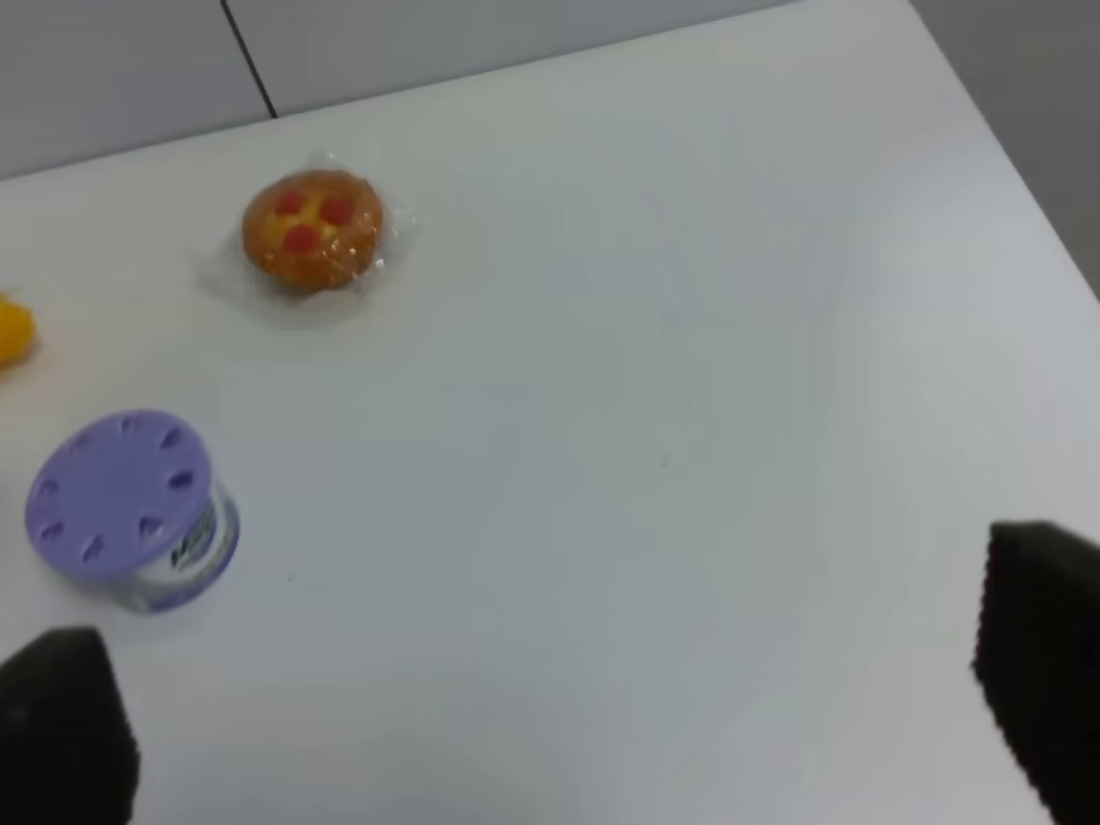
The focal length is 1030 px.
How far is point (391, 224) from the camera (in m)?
0.605
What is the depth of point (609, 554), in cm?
45.4
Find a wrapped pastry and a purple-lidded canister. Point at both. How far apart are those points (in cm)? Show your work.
Wrapped pastry: at (308, 231), depth ~ 56.0 cm
Purple-lidded canister: at (128, 509), depth ~ 43.7 cm
Offset in the image plane ~ 14.7 cm
Depth offset = 56.0 - 43.7 = 12.3 cm
Straight-line distance = sqrt(offset in the image plane**2 + depth offset**2) = sqrt(14.7**2 + 12.3**2) = 19.2 cm
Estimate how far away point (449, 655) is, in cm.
43.6
